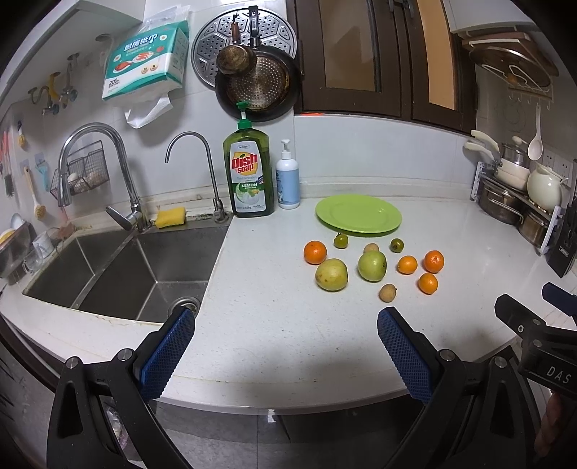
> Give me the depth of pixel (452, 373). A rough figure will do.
approximately 5 centimeters
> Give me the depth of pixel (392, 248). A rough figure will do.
approximately 40 centimeters
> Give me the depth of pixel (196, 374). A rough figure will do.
approximately 22 centimeters
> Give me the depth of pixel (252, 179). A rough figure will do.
approximately 51 centimeters
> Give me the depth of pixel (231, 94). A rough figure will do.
approximately 46 centimeters
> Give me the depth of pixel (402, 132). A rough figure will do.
approximately 56 centimeters
